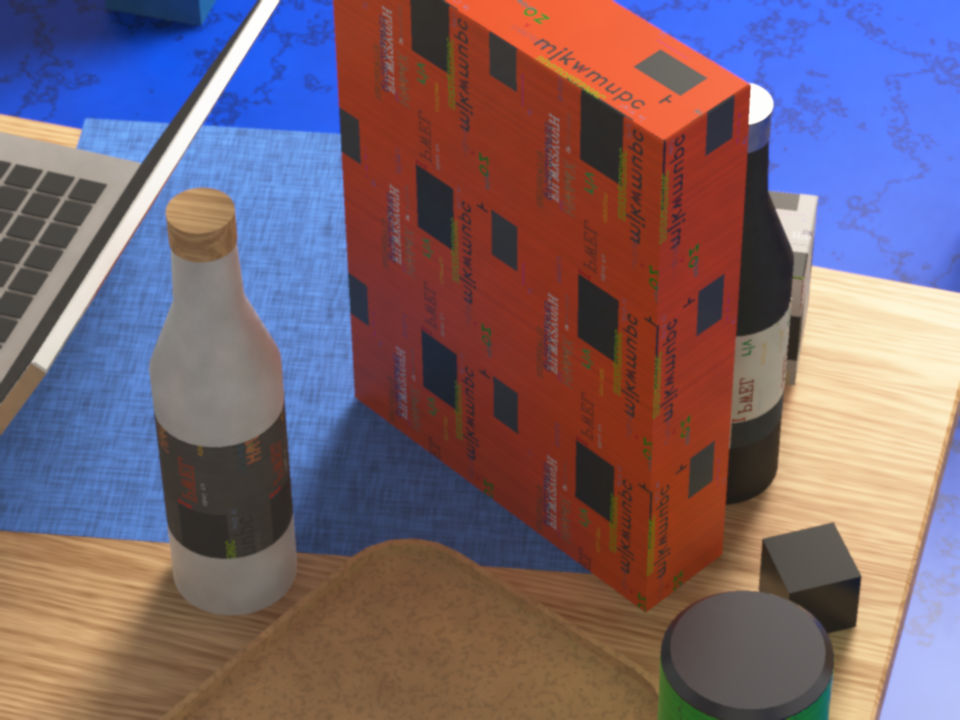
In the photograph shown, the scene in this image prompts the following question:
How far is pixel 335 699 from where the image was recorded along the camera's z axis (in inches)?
57.65

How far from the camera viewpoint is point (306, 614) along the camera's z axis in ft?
4.928

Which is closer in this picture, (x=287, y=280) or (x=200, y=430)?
(x=200, y=430)

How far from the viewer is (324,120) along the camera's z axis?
2.971 metres

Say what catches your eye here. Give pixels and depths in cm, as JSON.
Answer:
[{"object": "bottle", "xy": [220, 421], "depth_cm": 141.5}, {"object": "box", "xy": [550, 265], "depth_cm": 141.1}]

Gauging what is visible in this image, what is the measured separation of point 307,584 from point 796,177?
1.460m

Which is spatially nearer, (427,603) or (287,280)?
(427,603)

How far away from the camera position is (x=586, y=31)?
1.352 metres

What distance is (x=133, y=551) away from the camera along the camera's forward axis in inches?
60.52

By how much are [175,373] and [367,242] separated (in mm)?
153

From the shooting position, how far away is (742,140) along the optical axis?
134.4 centimetres

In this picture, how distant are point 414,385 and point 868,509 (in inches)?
9.11

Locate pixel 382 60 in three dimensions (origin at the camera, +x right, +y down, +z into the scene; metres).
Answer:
(-0.044, -0.135, 1.428)

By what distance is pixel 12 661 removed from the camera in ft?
4.881

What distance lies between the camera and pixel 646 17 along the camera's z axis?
10.098 feet

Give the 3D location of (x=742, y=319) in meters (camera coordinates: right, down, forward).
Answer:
(0.122, -0.019, 1.468)

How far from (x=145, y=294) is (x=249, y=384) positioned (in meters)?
0.272

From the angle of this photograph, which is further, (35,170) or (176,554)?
(35,170)
